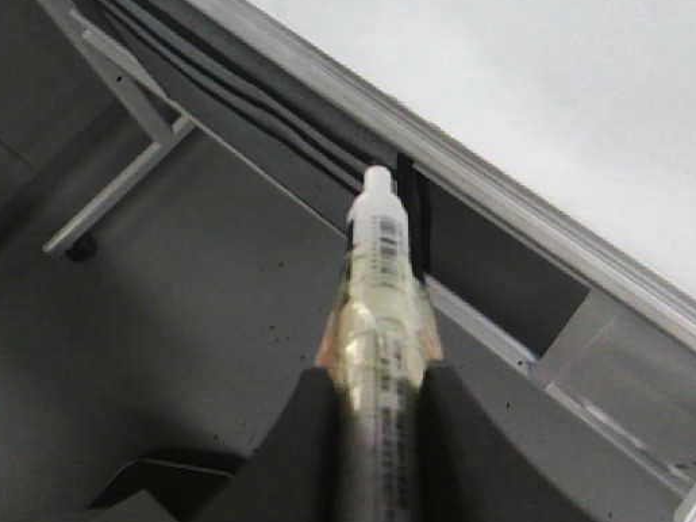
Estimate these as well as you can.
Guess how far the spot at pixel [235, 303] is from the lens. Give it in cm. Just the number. 117.8
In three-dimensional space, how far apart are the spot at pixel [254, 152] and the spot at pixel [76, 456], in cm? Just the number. 73.1
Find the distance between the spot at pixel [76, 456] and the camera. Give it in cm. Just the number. 114.2
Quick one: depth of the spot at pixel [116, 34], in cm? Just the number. 73.2
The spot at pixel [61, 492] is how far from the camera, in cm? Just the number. 112.8
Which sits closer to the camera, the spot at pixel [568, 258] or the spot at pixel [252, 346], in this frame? spot at pixel [568, 258]
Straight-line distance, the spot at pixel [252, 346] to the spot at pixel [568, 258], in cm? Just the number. 92.1
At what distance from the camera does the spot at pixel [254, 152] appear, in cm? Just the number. 66.9
